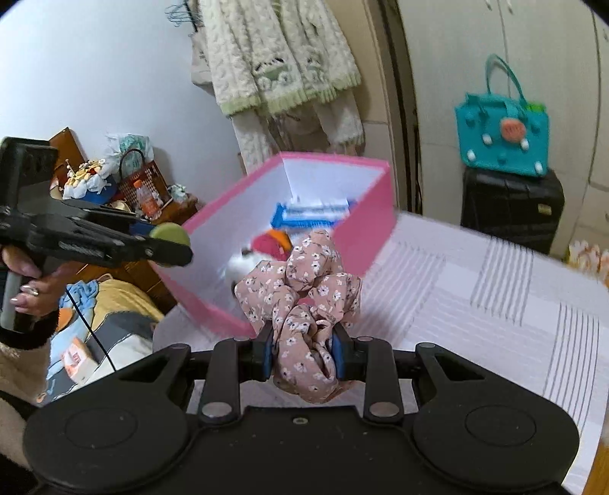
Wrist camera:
Prompt: Checking: how far is the box at <365, 244> from my camera right now? Tell me briefly.
Response: About 34.2 cm from the camera.

Prompt: For the log: distance between the box at <365, 244> and the striped bed at <495, 305>? Tell me briefly.
Response: About 18.0 cm.

Prompt: How much distance separates the camera from the surface at <232, 303>? Tell me briefly.
Response: Depth: 37.6 cm.

Prompt: What distance is the black suitcase at <510, 209> from the camera at? Tell me briefly.
Response: Roughly 66.8 cm.

Prompt: Tell me the distance from the viewpoint to the striped bed at <495, 305>. Tell me briefly.
Response: Roughly 27.5 cm.

Prompt: how far apart the black suitcase at <510, 209> and the surface at <135, 341>
Tell me briefly.
Response: Just about 116.7 cm.

Prompt: Compute the depth of the surface at <135, 341> in camera coordinates. Tell me briefly.
Response: Around 69.2 cm.

